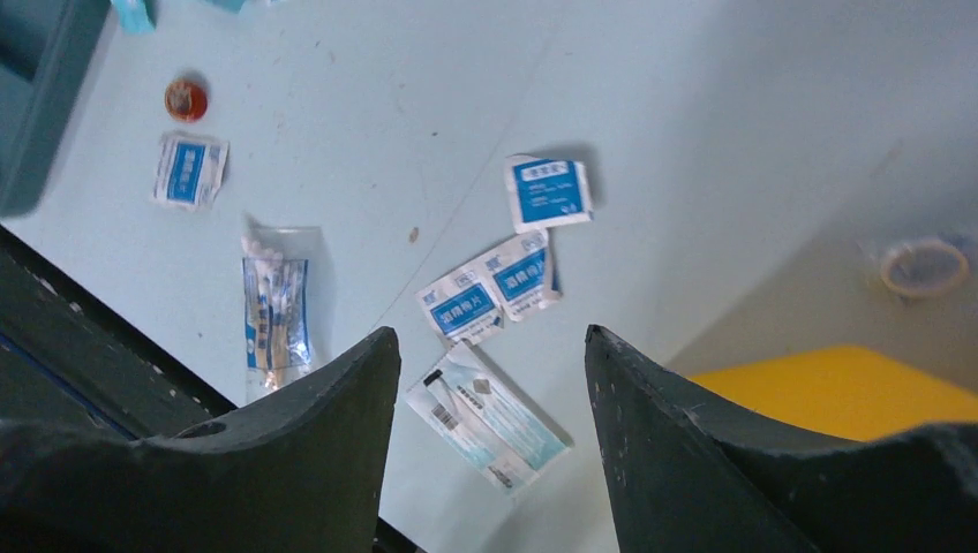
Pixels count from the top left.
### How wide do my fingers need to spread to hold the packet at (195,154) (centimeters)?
Around 4.4cm

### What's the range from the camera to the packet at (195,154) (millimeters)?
Around 329mm

